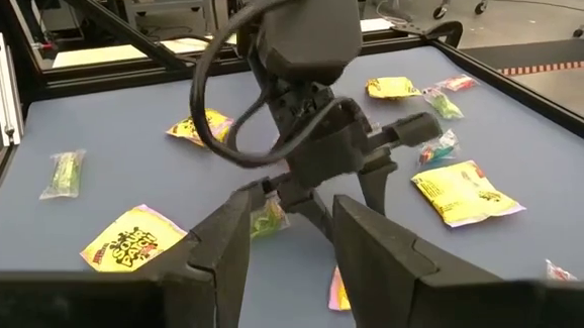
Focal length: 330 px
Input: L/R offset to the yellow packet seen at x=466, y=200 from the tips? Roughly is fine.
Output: 20 cm to the right
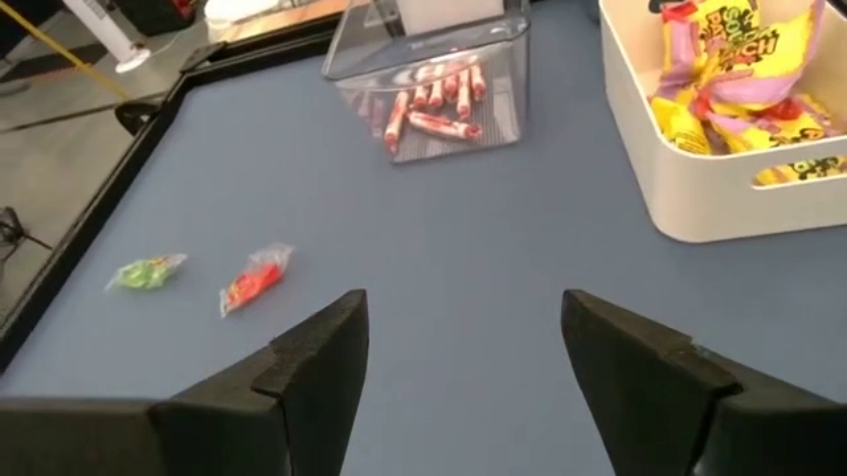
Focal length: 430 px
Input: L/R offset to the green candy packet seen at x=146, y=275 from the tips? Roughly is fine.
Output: 27 cm to the left
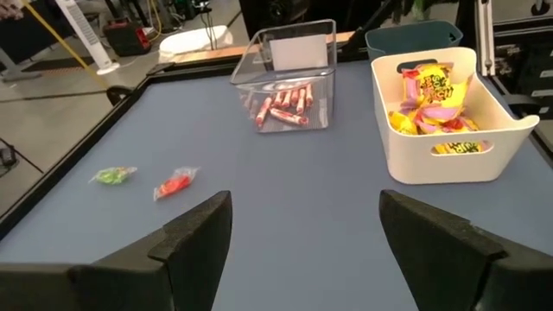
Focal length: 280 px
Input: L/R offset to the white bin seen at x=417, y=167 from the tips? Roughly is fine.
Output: 14 cm to the right
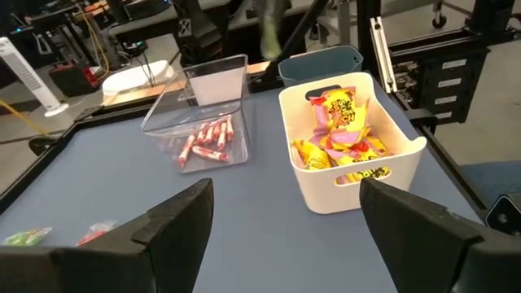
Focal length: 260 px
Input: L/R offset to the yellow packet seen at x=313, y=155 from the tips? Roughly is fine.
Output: 5 cm to the right
